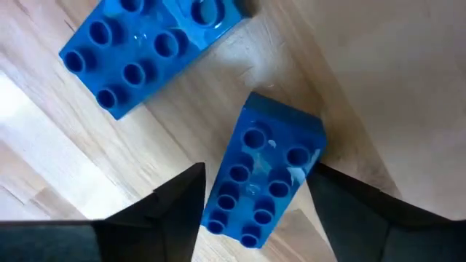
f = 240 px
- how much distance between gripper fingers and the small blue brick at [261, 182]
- 2.0 centimeters
